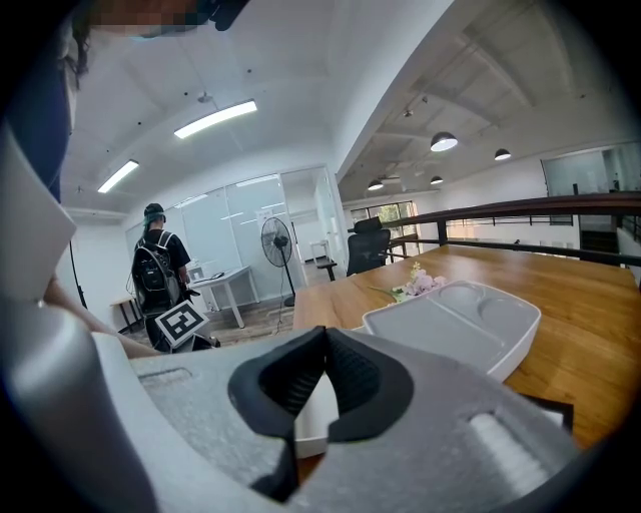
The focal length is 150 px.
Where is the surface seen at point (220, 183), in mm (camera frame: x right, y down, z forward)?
(-2078, -1376, 2598)

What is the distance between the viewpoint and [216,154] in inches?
98.34

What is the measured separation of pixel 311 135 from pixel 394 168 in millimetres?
3840

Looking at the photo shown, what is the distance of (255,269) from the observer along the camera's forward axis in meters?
2.842

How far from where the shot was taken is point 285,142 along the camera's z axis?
106.22 inches

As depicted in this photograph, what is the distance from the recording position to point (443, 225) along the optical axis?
0.982 m

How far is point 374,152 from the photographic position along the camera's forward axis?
4.551 meters

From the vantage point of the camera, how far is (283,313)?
2242mm

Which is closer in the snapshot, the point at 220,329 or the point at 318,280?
the point at 220,329

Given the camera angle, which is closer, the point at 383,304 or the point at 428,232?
the point at 383,304

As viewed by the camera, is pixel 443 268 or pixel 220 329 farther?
pixel 220 329

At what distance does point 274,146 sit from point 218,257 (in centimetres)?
252.3

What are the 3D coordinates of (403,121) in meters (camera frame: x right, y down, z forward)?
(2.140, -3.462, 3.024)

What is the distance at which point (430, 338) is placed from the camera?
7.01 inches

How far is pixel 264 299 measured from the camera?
290.5 cm

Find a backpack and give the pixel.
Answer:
(160, 271)

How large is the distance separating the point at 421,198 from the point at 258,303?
694.5 centimetres

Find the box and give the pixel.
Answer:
(461,320)

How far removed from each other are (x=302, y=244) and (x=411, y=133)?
189.56 inches
